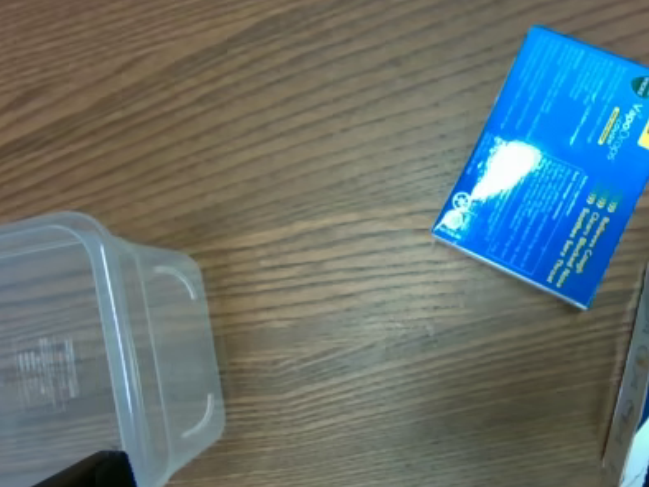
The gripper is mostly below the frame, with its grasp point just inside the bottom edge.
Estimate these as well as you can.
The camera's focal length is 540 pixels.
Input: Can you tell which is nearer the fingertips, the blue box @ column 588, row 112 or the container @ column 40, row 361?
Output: blue box
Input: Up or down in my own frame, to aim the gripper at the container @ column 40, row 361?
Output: down
